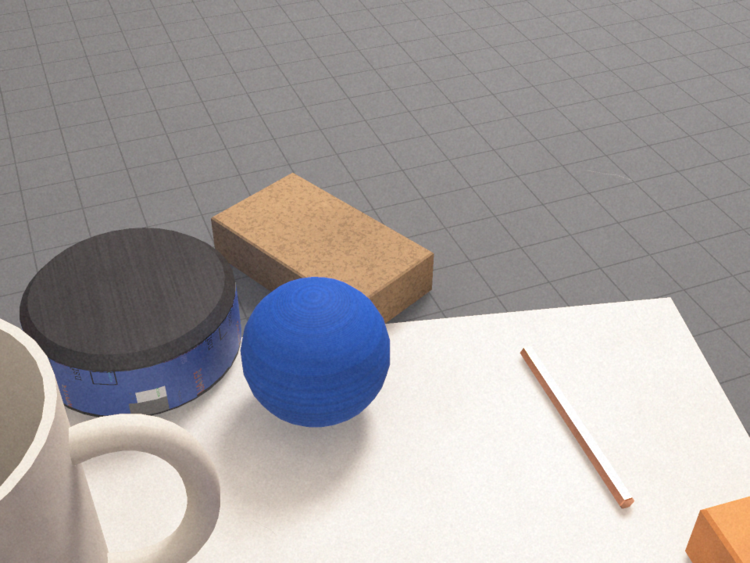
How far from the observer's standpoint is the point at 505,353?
1.324 ft

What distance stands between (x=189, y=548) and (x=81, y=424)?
0.059m

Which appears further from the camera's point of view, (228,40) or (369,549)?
(228,40)

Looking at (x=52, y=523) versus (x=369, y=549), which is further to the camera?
(x=369, y=549)

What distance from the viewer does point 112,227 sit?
0.470 meters

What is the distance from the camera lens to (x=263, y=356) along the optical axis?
1.118 feet

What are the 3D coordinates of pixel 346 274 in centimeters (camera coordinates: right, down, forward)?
(-1.2, -0.3, 40.7)

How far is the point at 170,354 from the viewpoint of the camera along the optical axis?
0.357 m

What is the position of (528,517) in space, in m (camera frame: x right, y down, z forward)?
(0.055, 0.084, 0.341)

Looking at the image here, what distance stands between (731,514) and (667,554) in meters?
0.030

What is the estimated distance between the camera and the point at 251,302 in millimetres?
429

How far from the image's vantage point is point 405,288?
0.415 metres

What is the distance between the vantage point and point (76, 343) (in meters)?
0.357

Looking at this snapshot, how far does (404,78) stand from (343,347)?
28.9cm

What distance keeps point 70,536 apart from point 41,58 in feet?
1.399

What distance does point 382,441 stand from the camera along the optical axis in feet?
1.204

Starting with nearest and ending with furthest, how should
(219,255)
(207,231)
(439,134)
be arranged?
(219,255) → (207,231) → (439,134)
